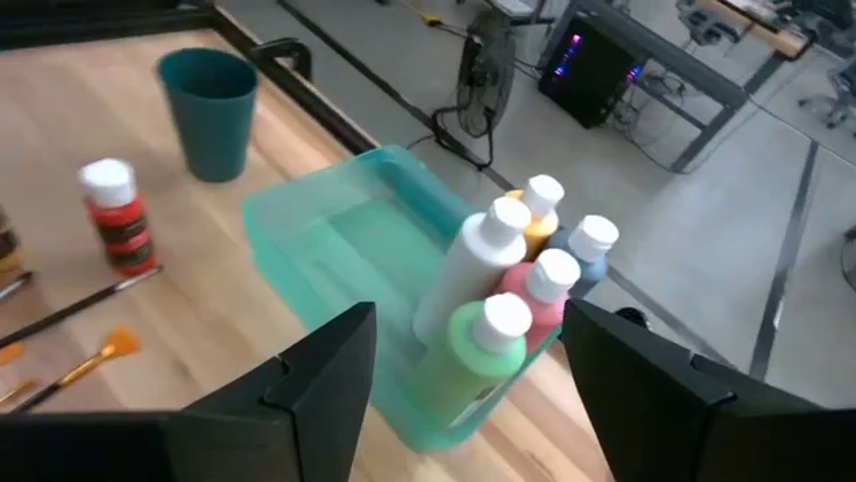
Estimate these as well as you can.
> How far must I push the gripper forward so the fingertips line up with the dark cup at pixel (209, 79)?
341 mm.
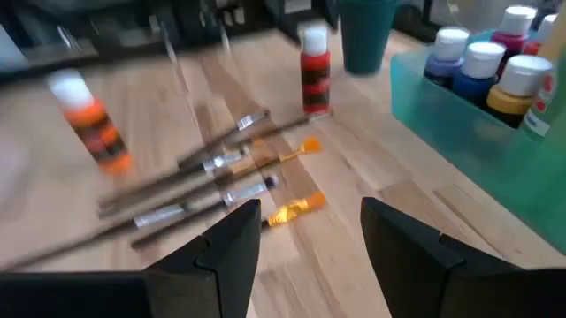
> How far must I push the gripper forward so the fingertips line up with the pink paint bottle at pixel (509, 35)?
240 mm.
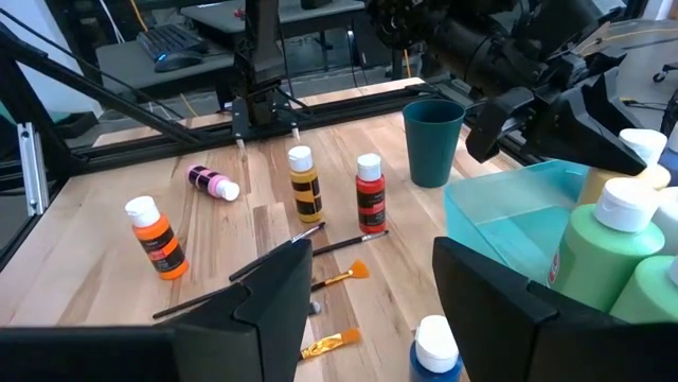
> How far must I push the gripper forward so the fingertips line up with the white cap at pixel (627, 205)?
85 mm.
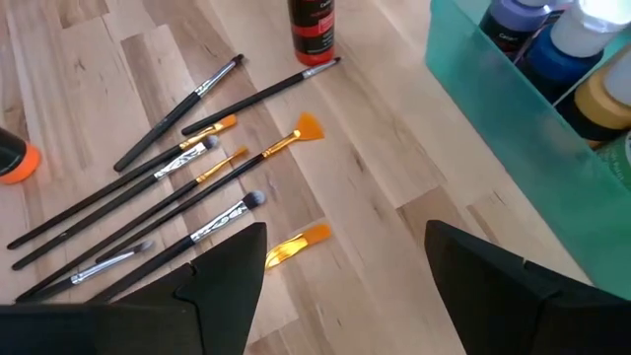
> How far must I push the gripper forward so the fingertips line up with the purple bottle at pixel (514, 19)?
111 mm.
